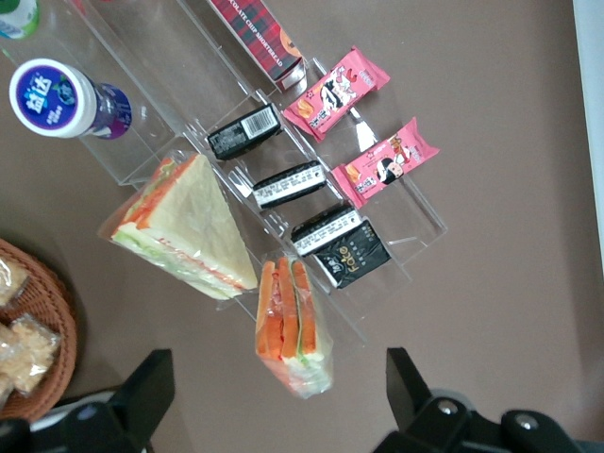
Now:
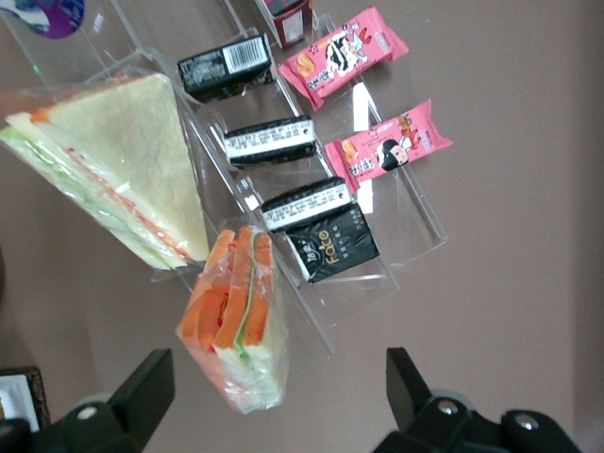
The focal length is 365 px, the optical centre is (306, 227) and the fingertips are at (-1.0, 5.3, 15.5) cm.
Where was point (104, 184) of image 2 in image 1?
[183, 255]
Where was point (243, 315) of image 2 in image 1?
[298, 332]
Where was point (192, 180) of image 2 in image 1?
[236, 229]
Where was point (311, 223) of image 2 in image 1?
[332, 243]
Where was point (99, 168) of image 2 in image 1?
[181, 246]
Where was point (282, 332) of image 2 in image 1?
[327, 339]
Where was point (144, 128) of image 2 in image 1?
[200, 204]
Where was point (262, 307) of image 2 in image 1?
[310, 323]
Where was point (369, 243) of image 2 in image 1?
[381, 251]
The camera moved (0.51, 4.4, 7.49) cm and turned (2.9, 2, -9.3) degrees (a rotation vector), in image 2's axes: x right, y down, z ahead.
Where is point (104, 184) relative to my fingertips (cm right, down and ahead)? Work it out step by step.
Same point in image 1: (183, 255)
Lens distortion: small
Corrected for the turn = (183, 255) rotated by (-2.9, -2, 9.3) degrees = (164, 252)
Disparity in y = 252 − 184 = 68 px
Pixels from centre = 252 − 227 = 25 px
Depth = (focal length × move down − pixels from centre × move ahead) / disparity = (365 × 4.4 − 25 × 7.49) / 68 = (1606 − 187.25) / 68 = 1418.75 / 68 = 20.9 cm
Right of the camera = (x − centre x) × depth / focal length = (104 − 306) × 20.9 / 365 = -11.6 cm
Down from the camera = (y − centre y) × depth / focal length = (184 − 227) × 20.9 / 365 = -2.5 cm
Offset = (right, down, depth) − fingertips = (-11.6, -2.5, 20.9) − (-1.0, 5.3, 15.5) = (-10.6, -7.8, 5.4) cm
Between the fingers? no
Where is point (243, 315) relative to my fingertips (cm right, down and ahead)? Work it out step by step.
Same point in image 1: (298, 332)
Lens distortion: small
Corrected for the turn = (298, 332) rotated by (-2.9, -2, 9.3) degrees = (266, 349)
Disparity in y = 349 − 315 = 34 px
Pixels from centre = 349 − 227 = 122 px
Depth = (focal length × move down − pixels from centre × move ahead) / disparity = (365 × 4.4 − 122 × 7.49) / 34 = (1606 − 913.78) / 34 = 692.22 / 34 = 20.4 cm
Right of the camera = (x − centre x) × depth / focal length = (243 − 306) × 20.4 / 365 = -3.5 cm
Down from the camera = (y − centre y) × depth / focal length = (315 − 227) × 20.4 / 365 = 4.9 cm
Offset = (right, down, depth) − fingertips = (-3.5, 4.9, 20.4) − (-1.0, 5.3, 15.5) = (-2.5, -0.4, 4.9) cm
Between the fingers? no
